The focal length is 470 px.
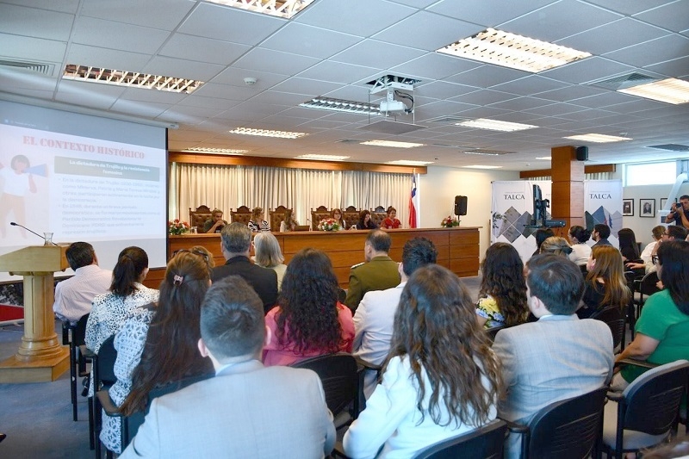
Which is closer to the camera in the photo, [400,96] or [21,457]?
[21,457]

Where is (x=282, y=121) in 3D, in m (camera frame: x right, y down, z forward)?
(-0.93, -1.60, 6.98)

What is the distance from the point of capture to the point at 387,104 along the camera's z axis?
4.86 metres

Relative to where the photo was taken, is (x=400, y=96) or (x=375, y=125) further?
(x=375, y=125)

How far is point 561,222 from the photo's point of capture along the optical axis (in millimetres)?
7395

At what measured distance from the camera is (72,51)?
3.92m

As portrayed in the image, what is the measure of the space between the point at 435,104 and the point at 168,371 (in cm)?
492

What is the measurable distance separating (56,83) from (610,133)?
8.13m

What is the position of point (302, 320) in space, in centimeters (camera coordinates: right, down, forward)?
(-21, 46, 235)

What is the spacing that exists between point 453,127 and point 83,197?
5.39 metres

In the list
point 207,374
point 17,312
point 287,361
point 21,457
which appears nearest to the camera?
point 207,374

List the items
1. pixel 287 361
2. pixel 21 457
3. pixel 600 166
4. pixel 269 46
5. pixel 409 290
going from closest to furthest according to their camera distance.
pixel 409 290
pixel 287 361
pixel 21 457
pixel 269 46
pixel 600 166

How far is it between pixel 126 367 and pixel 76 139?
491cm

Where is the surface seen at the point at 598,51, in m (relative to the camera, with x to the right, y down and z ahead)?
(2.13, -1.50, 3.95)

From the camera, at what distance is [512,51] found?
4078 millimetres

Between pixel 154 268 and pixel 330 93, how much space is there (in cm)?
376

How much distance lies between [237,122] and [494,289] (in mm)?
5341

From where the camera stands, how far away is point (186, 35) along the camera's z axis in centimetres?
360

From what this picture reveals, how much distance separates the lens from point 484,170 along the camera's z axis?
1516cm

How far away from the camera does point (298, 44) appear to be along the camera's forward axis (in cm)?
378

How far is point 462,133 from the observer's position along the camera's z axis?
8.02 metres

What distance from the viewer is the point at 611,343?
1.93 m

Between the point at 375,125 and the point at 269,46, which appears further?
the point at 375,125
